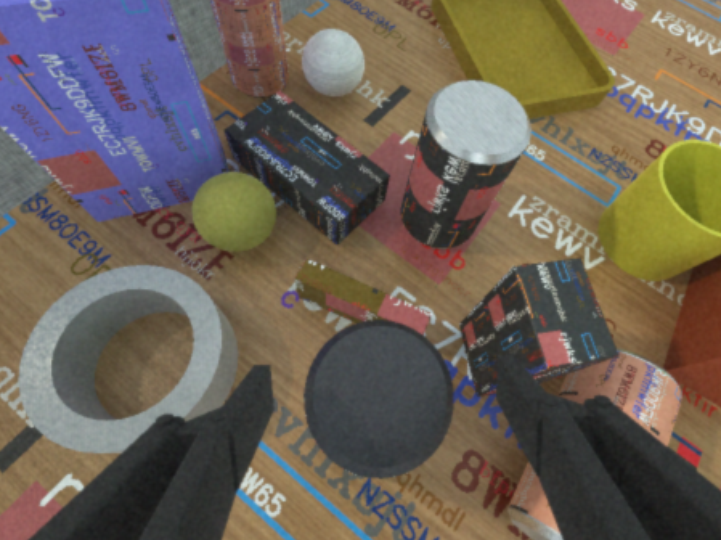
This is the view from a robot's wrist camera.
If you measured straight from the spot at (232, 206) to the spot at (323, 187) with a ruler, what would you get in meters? 0.07 metres
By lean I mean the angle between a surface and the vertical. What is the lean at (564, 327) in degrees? 90 degrees
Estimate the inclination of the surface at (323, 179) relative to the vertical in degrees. 90 degrees
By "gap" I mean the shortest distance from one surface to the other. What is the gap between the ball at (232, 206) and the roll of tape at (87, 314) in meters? 0.03 metres
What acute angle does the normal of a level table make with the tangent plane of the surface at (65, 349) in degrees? 0 degrees
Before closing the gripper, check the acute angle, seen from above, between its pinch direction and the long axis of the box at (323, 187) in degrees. 42 degrees
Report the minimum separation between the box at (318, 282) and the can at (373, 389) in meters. 0.02 metres
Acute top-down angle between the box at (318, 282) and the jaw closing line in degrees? 25 degrees
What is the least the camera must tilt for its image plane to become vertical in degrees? 67 degrees
